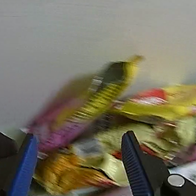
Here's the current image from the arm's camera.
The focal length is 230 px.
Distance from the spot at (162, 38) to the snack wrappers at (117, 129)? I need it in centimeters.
9.4
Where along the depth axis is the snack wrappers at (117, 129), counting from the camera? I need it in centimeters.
18.0
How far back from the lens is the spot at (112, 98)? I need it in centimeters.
16.7
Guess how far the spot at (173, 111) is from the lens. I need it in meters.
0.173
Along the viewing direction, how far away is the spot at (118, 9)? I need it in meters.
0.167
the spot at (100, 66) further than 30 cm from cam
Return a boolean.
False
